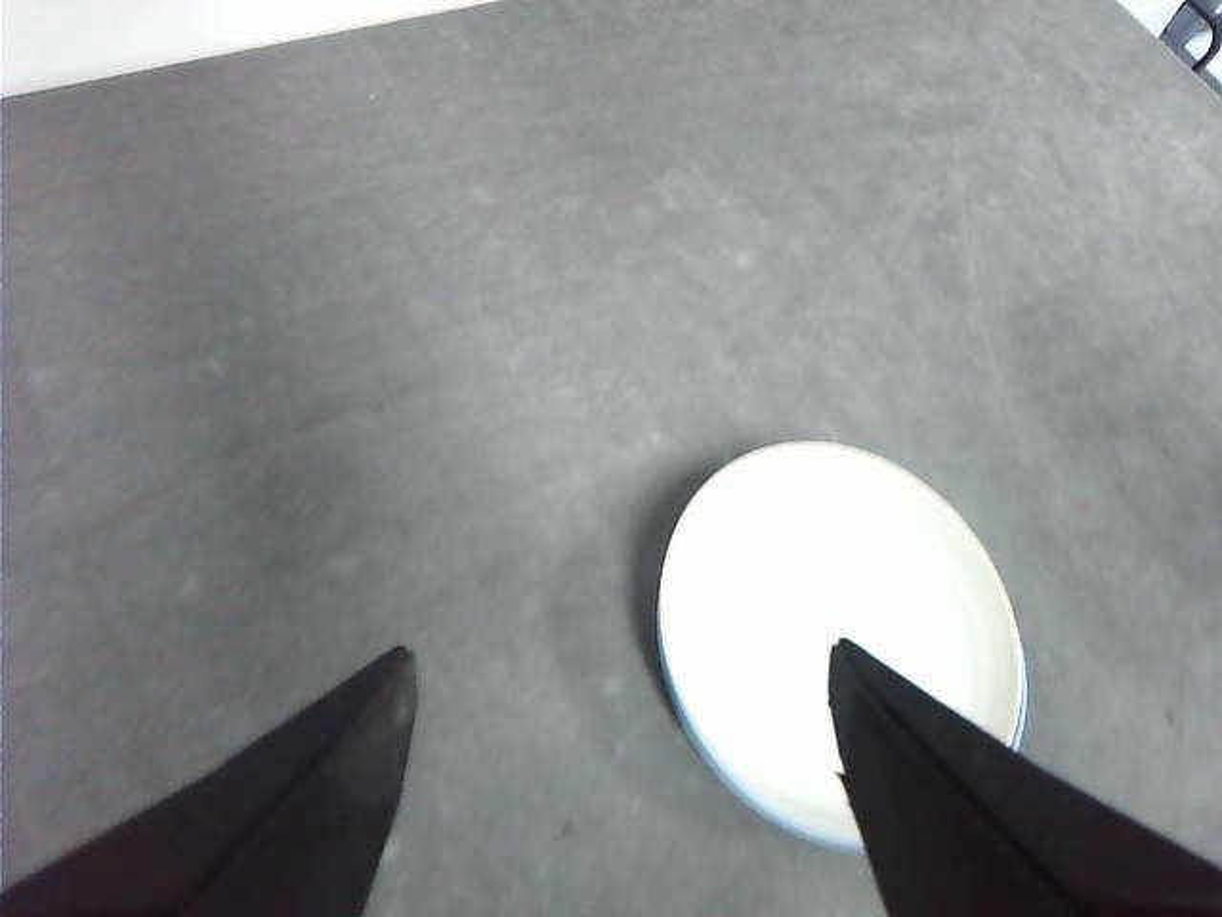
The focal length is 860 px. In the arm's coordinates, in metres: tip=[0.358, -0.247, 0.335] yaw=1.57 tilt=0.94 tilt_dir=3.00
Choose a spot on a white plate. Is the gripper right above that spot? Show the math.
White plate: at (841, 619)
Going straight down, the gripper lands at: (502, 905)
Offset right in the picture ≈ 0.174 m
Offset up in the picture ≈ 0.140 m
Picture right, in the arm's axes = (cos(yaw), sin(yaw)) = (cos(1.57), sin(1.57)) = (0.001, 1.000)
Picture up, in the arm's axes = (-sin(yaw), cos(yaw)) = (-1.000, 0.001)
Move = offset right × picture right + offset up × picture up = 0.174 × (0.001, 1.000) + 0.140 × (-1.000, 0.001) = (-0.140, 0.174) m
New position = tip + move = (0.358, -0.247) + (-0.140, 0.174) = (0.218, -0.073) m
Distance to move = √((-0.140)² + 0.174²) = 0.223 m
Lined up (within 0.02 m)? 0.223 ≥ 0.02, so no
